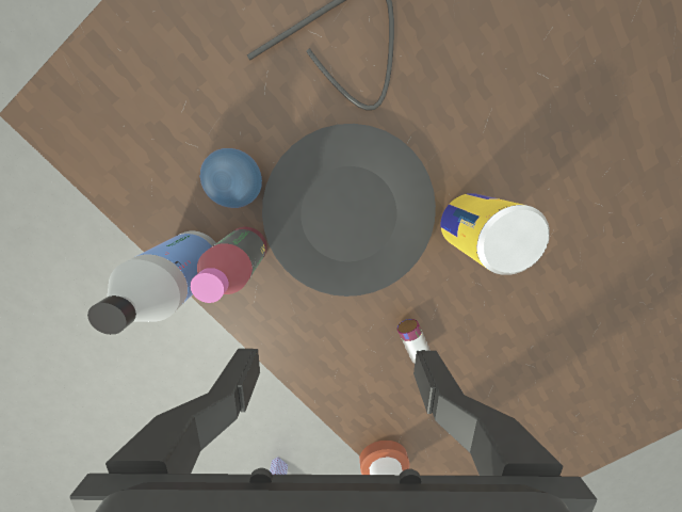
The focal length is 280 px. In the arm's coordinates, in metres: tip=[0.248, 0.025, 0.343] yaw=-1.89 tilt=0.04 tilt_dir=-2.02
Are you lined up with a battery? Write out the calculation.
Battery: pixel (412, 337)
Spot straight below the gripper: (331, 223)
Error right in the image ≈ 0.118 m
Error up in the image ≈ -0.161 m
Image right, in the arm's axes = (cos(yaw), sin(yaw)) = (cos(-1.89), sin(-1.89)) = (-0.314, -0.949)
Image up, in the arm's axes = (-sin(yaw), cos(yaw)) = (0.949, -0.314)
Move = error right × image right + error up × image up = 0.118 × (-0.314, -0.949) + (-0.161) × (0.949, -0.314) = (-0.190, -0.061) m
Goal = tip + move = (0.248, 0.025) + (-0.190, -0.061) = (0.058, -0.036) m
Distance to move = √((-0.190)² + (-0.061)²) = 0.200 m
Lined up (within 0.02 m)? 0.200 ≥ 0.02, so no
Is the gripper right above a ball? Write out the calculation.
Ball: pixel (230, 177)
Spot straight below the gripper: (331, 223)
Error right in the image ≈ -0.107 m
Error up in the image ≈ 0.060 m
Image right, in the arm's axes = (cos(yaw), sin(yaw)) = (cos(-1.89), sin(-1.89)) = (-0.314, -0.949)
Image up, in the arm's axes = (-sin(yaw), cos(yaw)) = (0.949, -0.314)
Move = error right × image right + error up × image up = -0.107 × (-0.314, -0.949) + 0.060 × (0.949, -0.314) = (0.091, 0.083) m
Goal = tip + move = (0.248, 0.025) + (0.091, 0.083) = (0.339, 0.108) m
Distance to move = √(0.091² + 0.083²) = 0.123 m
Lined up (within 0.02 m)? 0.123 ≥ 0.02, so no
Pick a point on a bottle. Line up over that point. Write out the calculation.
Bottle: pixel (228, 265)
Spot straight below the gripper: (331, 223)
Error right in the image ≈ -0.104 m
Error up in the image ≈ -0.021 m
Image right, in the arm's axes = (cos(yaw), sin(yaw)) = (cos(-1.89), sin(-1.89)) = (-0.314, -0.949)
Image up, in the arm's axes = (-sin(yaw), cos(yaw)) = (0.949, -0.314)
Move = error right × image right + error up × image up = -0.104 × (-0.314, -0.949) + (-0.021) × (0.949, -0.314) = (0.013, 0.105) m
Goal = tip + move = (0.248, 0.025) + (0.013, 0.105) = (0.261, 0.130) m
Distance to move = √(0.013² + 0.105²) = 0.106 m
Lined up already (within 0.02 m)? 0.106 ≥ 0.02, so no
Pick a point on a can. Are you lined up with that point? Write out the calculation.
Can: pixel (496, 232)
Spot straight below the gripper: (331, 223)
Error right in the image ≈ 0.162 m
Error up in the image ≈ 0.014 m (as if seen from straight overhead; perspective puts the point's pixel below the landing spot)
Image right, in the arm's axes = (cos(yaw), sin(yaw)) = (cos(-1.89), sin(-1.89)) = (-0.314, -0.949)
Image up, in the arm's axes = (-sin(yaw), cos(yaw)) = (0.949, -0.314)
Move = error right × image right + error up × image up = 0.162 × (-0.314, -0.949) + 0.014 × (0.949, -0.314) = (-0.038, -0.158) m
Goal = tip + move = (0.248, 0.025) + (-0.038, -0.158) = (0.210, -0.133) m
Distance to move = √((-0.038)² + (-0.158)²) = 0.163 m
Lined up (within 0.02 m)? 0.163 ≥ 0.02, so no
